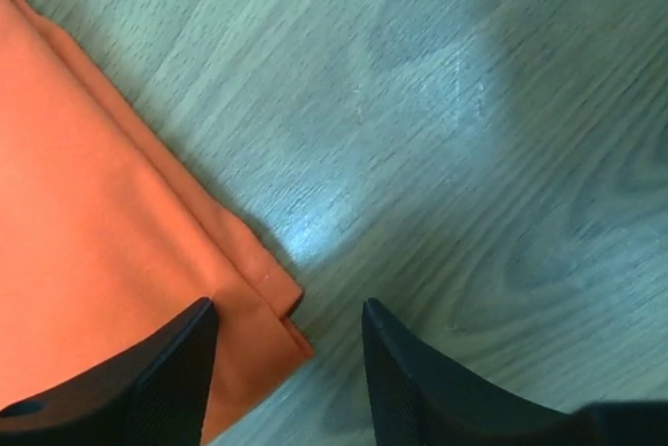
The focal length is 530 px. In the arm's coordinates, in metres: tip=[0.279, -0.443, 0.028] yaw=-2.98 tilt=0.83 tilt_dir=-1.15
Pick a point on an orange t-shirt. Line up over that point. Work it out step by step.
Orange t-shirt: pixel (44, 235)
Going straight down, the gripper lands at: (291, 307)
Error right in the picture ≈ -0.071 m
Error up in the picture ≈ 0.022 m
Picture right, in the arm's axes = (cos(yaw), sin(yaw)) = (cos(-2.98), sin(-2.98)) = (-0.987, -0.161)
Picture up, in the arm's axes = (-sin(yaw), cos(yaw)) = (0.161, -0.987)
Move = error right * picture right + error up * picture up = -0.071 * (-0.987, -0.161) + 0.022 * (0.161, -0.987) = (0.074, -0.010) m
Goal = tip + move = (0.279, -0.443) + (0.074, -0.010) = (0.353, -0.453) m
Length of the move = sqrt(0.074^2 + (-0.010)^2) = 0.075 m
Lined up already (within 0.02 m)? 0.075 >= 0.02, so no
